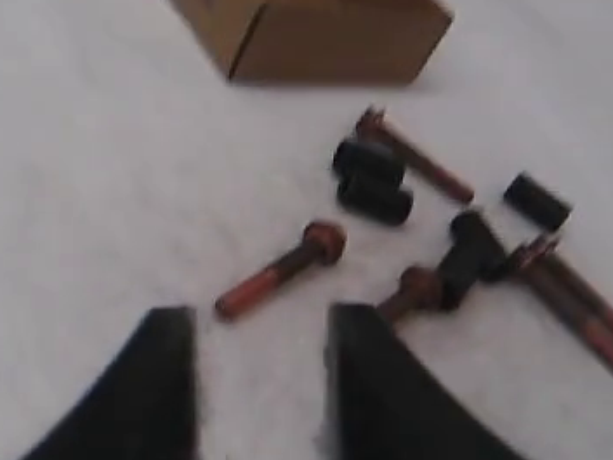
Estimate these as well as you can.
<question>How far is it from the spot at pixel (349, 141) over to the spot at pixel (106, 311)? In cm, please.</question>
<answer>Roughly 16.6 cm</answer>
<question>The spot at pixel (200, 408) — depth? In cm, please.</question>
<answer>Roughly 29.4 cm</answer>
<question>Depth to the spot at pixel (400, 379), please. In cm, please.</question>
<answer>Roughly 9.7 cm</answer>
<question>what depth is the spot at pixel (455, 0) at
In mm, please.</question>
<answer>Roughly 672 mm</answer>
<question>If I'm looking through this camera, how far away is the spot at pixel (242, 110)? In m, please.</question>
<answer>Roughly 0.426 m</answer>
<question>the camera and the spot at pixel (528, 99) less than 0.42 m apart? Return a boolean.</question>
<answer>False</answer>
